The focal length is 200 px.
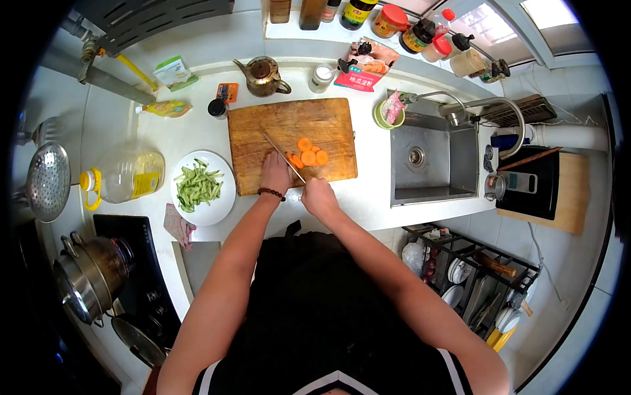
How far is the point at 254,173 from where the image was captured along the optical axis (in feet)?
1.964

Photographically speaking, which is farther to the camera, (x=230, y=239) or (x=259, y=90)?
(x=259, y=90)

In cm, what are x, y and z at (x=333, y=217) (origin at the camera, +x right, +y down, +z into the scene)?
(2.8, 5.5, 45.1)

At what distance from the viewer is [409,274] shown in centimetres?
32.9

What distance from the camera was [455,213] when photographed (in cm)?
81.0

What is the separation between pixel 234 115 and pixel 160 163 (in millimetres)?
308

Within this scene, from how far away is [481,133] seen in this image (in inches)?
31.28

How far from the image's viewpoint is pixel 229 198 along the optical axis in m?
0.595

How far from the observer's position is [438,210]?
78.8 cm

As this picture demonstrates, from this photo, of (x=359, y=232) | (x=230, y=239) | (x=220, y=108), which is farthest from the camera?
(x=220, y=108)

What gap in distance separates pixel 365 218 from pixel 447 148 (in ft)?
2.442

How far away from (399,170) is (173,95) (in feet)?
3.392

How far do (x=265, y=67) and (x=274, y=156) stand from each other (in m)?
0.250

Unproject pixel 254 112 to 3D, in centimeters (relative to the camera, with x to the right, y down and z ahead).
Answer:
(-20.3, -24.7, 56.8)

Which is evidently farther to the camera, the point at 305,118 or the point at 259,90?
the point at 305,118

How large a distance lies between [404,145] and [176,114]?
995 millimetres

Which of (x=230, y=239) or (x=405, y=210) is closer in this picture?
(x=230, y=239)

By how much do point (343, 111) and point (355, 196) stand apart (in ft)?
0.957

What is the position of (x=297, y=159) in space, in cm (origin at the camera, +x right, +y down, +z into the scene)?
(-6.8, -10.1, 59.9)

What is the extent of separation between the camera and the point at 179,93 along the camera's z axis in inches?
20.14

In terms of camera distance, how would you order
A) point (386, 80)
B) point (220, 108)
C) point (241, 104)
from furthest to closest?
point (386, 80) → point (241, 104) → point (220, 108)

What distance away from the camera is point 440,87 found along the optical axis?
667 mm

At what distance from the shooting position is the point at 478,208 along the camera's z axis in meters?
0.838
